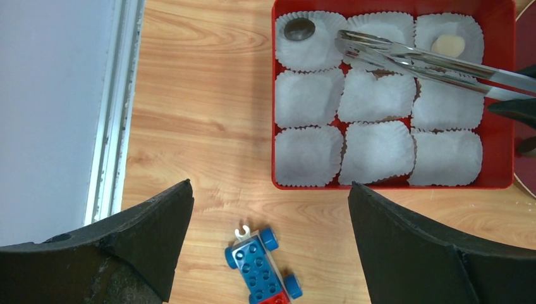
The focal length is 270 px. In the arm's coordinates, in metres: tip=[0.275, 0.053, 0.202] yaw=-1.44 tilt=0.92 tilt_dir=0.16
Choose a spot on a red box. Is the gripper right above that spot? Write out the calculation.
Red box: at (499, 47)
Where the gripper would land: (274, 175)
Offset right in the image ≈ 0.243 m
Offset up in the image ≈ 0.140 m
Image right, in the arm's axes = (cos(yaw), sin(yaw)) = (cos(-1.44), sin(-1.44)) = (0.130, -0.991)
Image up, in the arm's axes = (-sin(yaw), cos(yaw)) = (0.991, 0.130)
Move = offset right * image right + offset up * image up = 0.243 * (0.130, -0.991) + 0.140 * (0.991, 0.130) = (0.170, -0.223) m
Goal = tip + move = (0.275, 0.053) + (0.170, -0.223) = (0.445, -0.170) m
Length of the move = sqrt(0.170^2 + (-0.223)^2) = 0.280 m
Lined up (within 0.02 m)? 0.280 >= 0.02, so no
